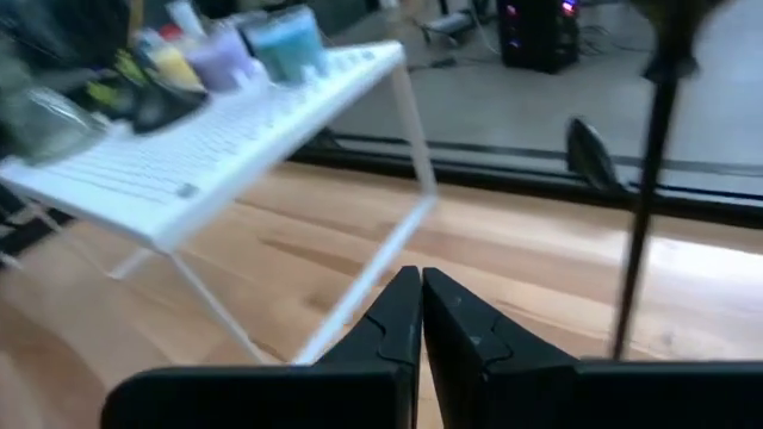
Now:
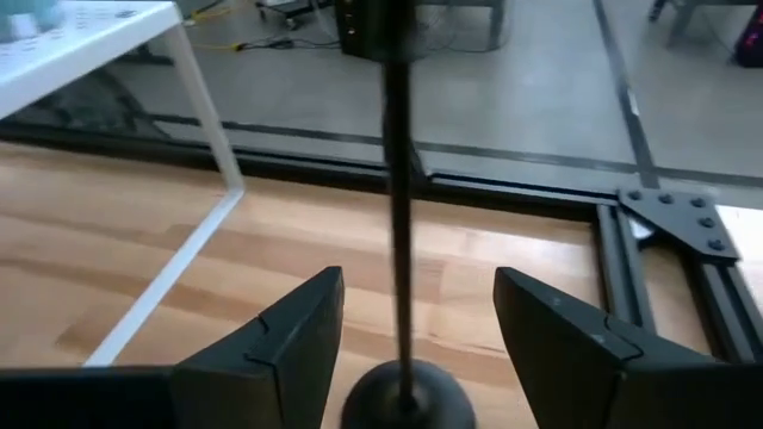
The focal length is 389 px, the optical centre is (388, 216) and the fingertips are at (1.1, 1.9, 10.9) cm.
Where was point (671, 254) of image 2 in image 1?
out of view
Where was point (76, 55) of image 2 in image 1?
[345, 90]
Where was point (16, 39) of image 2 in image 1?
[303, 82]
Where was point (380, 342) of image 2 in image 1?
[583, 342]
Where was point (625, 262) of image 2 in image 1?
out of view
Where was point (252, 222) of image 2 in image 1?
[445, 223]
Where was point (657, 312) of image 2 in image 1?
out of view
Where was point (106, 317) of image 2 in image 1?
[333, 289]
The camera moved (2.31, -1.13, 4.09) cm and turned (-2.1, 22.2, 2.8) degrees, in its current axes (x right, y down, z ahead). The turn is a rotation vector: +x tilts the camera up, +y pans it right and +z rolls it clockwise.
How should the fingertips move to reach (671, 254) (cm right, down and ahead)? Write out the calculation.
In image 1: out of view, so can't triangulate
Depth by eye: about 25.5 cm
Right of the camera: about 18.8 cm
Down from the camera: about 2.5 cm
From the fingertips = (right, down, depth) - fingertips = (18.8, 2.5, 25.5) - (1.1, 1.9, 10.9) = (17.7, 0.6, 14.6) cm
Between the fingers? no
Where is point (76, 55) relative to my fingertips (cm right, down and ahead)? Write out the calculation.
In image 1: (345, 90)
Lens distortion: small
Corrected for the turn = (345, 90) rotated by (2.1, -22.2, -2.8) degrees = (167, 62)
Disparity in x = 167 - 76 = 91 px
Pixels from centre = 167 - 388 = -221 px
Depth = (focal length * move right - pixels from centre * move ahead) / disparity = (389 * 2.31 - (-221) * 4.09) / 91 = (898.59 - (-903.89)) / 91 = 1802.48 / 91 = 19.8 cm
Right of the camera: about -16.1 cm
Down from the camera: about -8.3 cm
From the fingertips = (right, down, depth) - fingertips = (-16.1, -8.3, 19.8) - (1.1, 1.9, 10.9) = (-17.2, -10.2, 8.9) cm
Between the fingers? no
